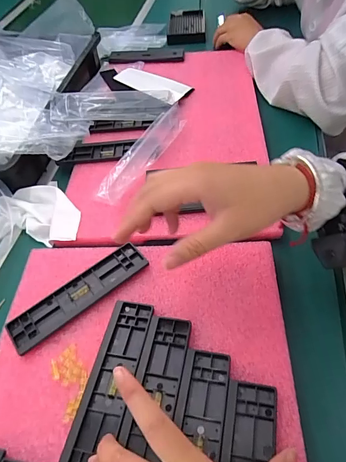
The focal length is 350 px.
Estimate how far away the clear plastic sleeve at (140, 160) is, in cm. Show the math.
Endpoints: (180, 108), (98, 200)
Real size ~ 18.8 cm
Apparent size = sqrt((180 - 98)**2 + (200 - 108)**2) = 123 px
Distance from the camera = focal length * real size / apparent size = 350 * 18.8 / 123 = 53.5 cm
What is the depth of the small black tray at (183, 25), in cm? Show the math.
Endpoints: (167, 28), (205, 27)
Real size ~ 9.3 cm
Apparent size = sqrt((205 - 167)**2 + (28 - 27)**2) = 38 px
Distance from the camera = focal length * real size / apparent size = 350 * 9.3 / 38 = 85.7 cm
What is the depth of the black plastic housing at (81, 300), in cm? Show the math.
Endpoints: (12, 342), (138, 251)
Real size ~ 17.5 cm
Apparent size = sqrt((138 - 12)**2 + (342 - 251)**2) = 155 px
Distance from the camera = focal length * real size / apparent size = 350 * 17.5 / 155 = 39.5 cm
